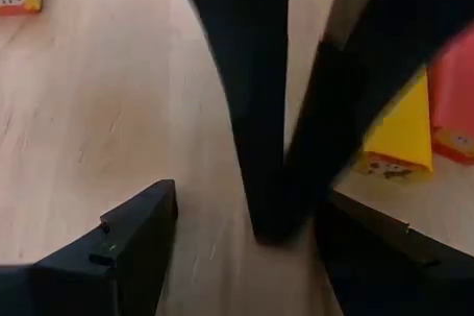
**Question:** Looking at this image, if the gripper moves 2 inches forward, will the fingertips travel beyond the red block at (468, 66)? True or false?
**Answer:** True.

**Question:** To close up the space between the gripper and the red block at (468, 66), which way should the gripper move sideways?
**Answer:** Right.

